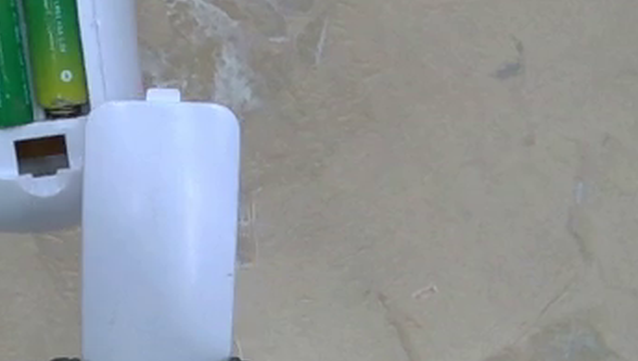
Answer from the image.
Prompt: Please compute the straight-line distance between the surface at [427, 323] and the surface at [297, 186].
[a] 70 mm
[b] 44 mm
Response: [a] 70 mm

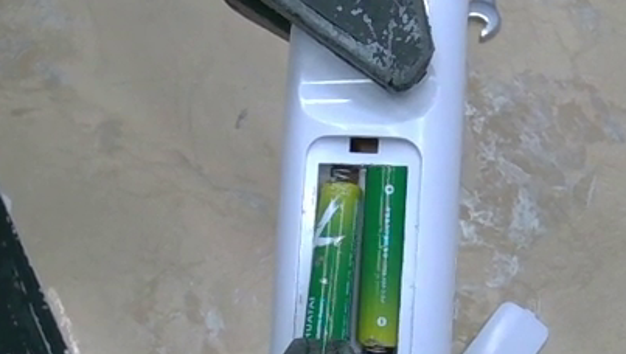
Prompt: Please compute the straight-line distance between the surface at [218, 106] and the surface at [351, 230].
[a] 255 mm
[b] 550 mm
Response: [a] 255 mm

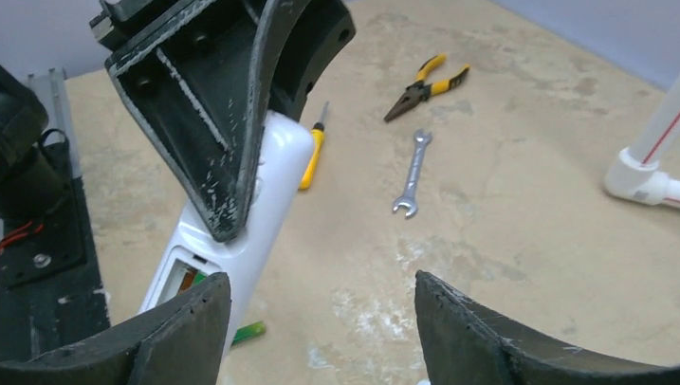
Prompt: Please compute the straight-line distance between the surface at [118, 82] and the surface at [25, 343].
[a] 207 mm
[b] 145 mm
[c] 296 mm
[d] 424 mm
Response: [c] 296 mm

